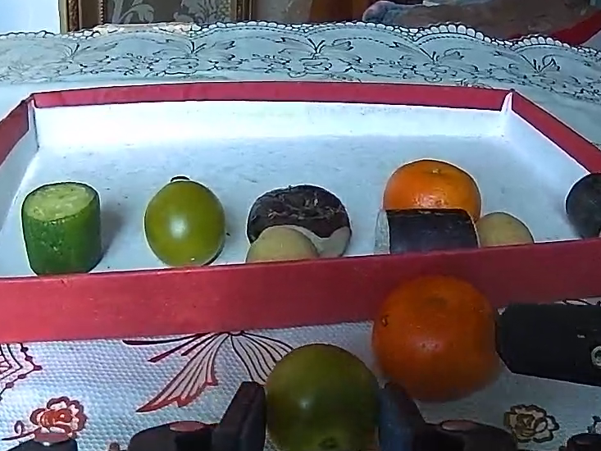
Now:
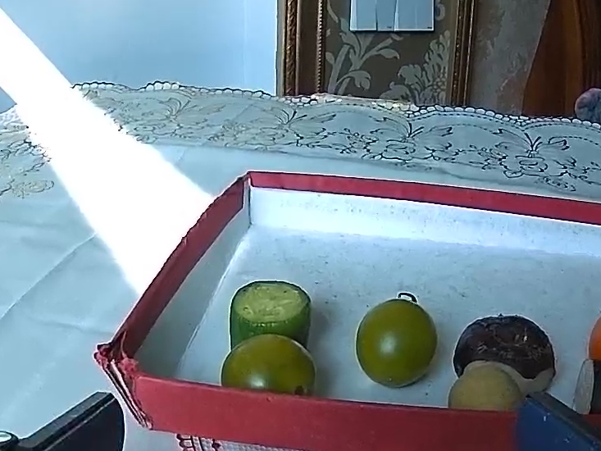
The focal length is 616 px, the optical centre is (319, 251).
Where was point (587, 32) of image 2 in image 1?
out of view
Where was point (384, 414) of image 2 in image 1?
[178, 278]
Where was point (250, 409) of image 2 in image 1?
[48, 296]
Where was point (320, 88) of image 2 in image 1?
[102, 23]
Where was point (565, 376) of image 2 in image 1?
[363, 237]
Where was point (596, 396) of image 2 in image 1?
[393, 240]
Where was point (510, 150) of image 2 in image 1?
[293, 55]
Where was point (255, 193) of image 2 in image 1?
[39, 114]
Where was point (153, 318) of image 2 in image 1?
out of view
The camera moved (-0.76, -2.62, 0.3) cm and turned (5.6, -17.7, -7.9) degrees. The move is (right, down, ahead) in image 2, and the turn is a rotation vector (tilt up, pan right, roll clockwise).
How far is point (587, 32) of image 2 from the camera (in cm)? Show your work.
Same point in image 1: out of view, so can't triangulate
Estimated depth ≈ 113.9 cm
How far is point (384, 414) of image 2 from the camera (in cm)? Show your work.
Same point in image 1: (178, 278)
Lens distortion: small
With the camera's turn undone = (178, 278) rotated by (-5.6, 17.7, 7.9) degrees = (364, 331)
Disparity in y = 331 - 414 = -83 px
Pixels from centre = 331 - 251 = 80 px
Depth = (focal length * move down - pixels from centre * move ahead) / disparity = (616 * (-2.62) - 80 * 0.3) / (-83) = (-1613.92 - 24) / (-83) = -1637.92 / (-83) = 19.7 cm
